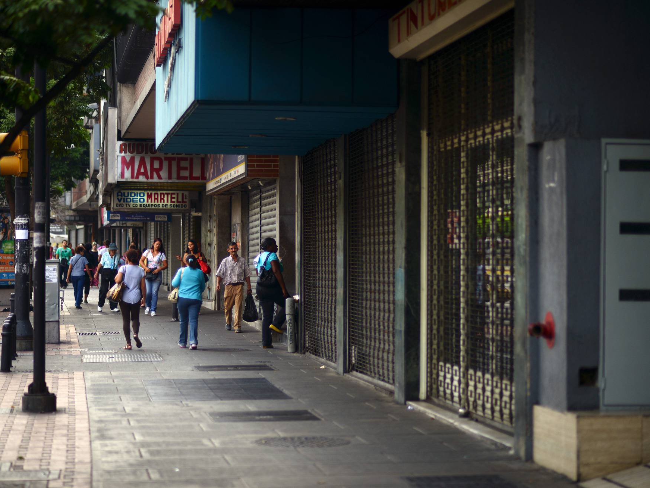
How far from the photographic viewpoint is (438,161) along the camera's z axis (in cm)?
921

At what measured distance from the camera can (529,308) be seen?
22.2 feet

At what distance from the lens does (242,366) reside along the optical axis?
1273 centimetres

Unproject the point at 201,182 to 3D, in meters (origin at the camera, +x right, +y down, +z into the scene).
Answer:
(-3.05, -1.52, 22.73)

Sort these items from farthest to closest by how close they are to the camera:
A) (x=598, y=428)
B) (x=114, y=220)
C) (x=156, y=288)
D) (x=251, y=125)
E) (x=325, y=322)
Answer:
(x=114, y=220), (x=156, y=288), (x=325, y=322), (x=251, y=125), (x=598, y=428)

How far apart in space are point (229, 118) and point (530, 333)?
17.0 ft

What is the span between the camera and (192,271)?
14.7 meters

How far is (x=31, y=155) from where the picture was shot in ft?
80.8

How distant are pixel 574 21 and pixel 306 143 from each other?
22.4ft

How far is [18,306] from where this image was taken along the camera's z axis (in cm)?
1513

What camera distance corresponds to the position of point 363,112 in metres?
10.0

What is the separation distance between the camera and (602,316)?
6.45m

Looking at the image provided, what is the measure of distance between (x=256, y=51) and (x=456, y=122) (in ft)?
7.30

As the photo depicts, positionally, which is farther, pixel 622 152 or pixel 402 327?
pixel 402 327

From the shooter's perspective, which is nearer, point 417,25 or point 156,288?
point 417,25

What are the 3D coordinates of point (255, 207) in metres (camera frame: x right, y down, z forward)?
(-1.48, -0.76, 19.57)

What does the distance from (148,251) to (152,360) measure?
800 cm

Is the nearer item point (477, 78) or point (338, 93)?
point (477, 78)

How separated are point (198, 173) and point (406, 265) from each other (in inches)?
550

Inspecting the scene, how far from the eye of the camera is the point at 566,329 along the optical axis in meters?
6.39

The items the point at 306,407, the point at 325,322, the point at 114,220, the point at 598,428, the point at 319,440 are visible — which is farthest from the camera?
the point at 114,220

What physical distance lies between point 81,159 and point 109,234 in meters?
8.70

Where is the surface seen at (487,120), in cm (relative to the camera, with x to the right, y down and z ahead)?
(141, -107, 802)
